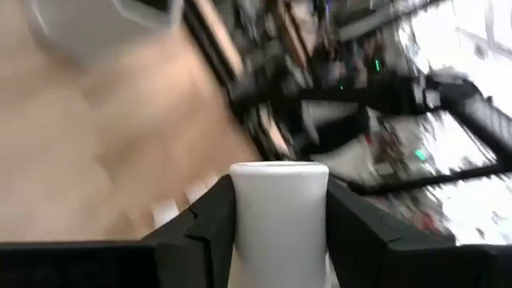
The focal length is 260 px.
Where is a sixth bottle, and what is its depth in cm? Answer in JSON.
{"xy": [279, 215], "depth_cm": 8.7}
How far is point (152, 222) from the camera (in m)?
0.380
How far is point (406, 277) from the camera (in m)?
0.053
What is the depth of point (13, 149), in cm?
26.5
